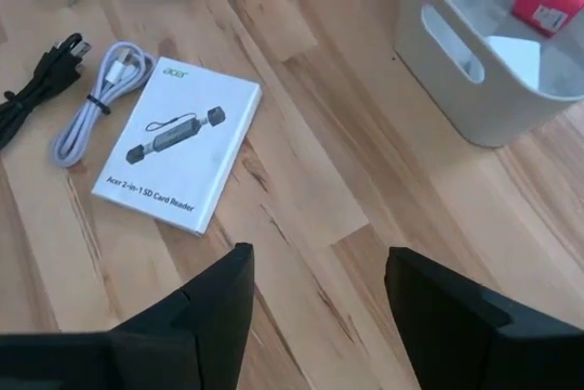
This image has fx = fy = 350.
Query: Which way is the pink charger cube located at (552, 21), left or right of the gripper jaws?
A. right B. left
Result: A
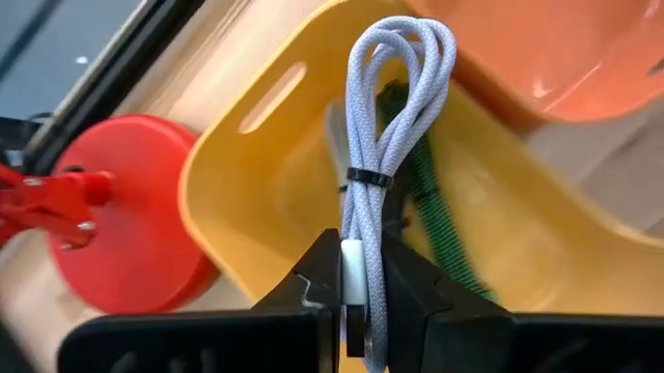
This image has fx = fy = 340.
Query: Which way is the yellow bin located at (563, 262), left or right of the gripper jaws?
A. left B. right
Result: B
